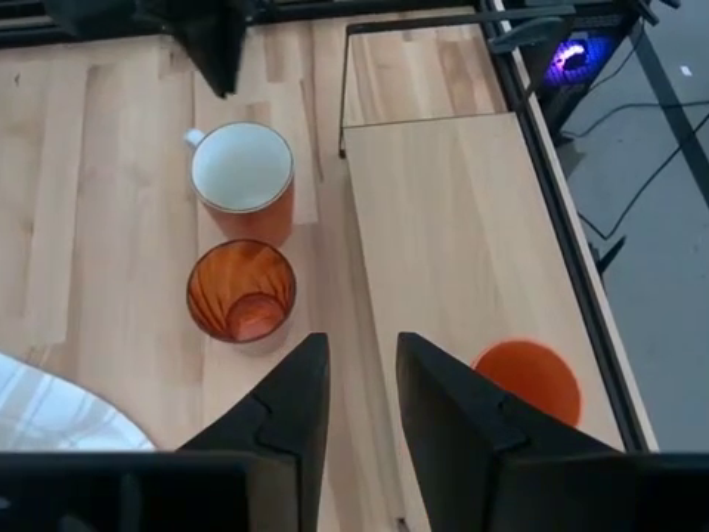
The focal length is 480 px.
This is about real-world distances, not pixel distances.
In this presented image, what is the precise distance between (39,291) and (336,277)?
12.43 inches

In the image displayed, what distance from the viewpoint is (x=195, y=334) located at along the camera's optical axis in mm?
483

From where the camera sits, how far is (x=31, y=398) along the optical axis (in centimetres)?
44.3

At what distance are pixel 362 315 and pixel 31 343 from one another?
0.339 m

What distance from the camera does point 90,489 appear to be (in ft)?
0.116

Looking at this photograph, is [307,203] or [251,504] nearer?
[251,504]

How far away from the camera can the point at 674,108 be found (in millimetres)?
1723

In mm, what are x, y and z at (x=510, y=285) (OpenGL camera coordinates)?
(149, -19, -474)

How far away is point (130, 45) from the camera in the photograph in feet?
2.046

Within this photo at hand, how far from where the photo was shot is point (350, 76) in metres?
0.623

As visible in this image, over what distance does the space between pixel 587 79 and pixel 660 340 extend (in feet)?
2.477

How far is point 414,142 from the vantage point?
0.532 m

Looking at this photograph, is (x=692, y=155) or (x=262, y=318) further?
(x=692, y=155)

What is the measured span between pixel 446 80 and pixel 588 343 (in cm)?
36.7

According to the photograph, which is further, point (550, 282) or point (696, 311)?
point (696, 311)

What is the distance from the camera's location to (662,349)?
1382mm

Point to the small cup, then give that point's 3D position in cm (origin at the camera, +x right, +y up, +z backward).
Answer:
(528,380), at (13.4, -8.9, -38.3)

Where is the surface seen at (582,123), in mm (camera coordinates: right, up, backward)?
(767, 481, -1673)
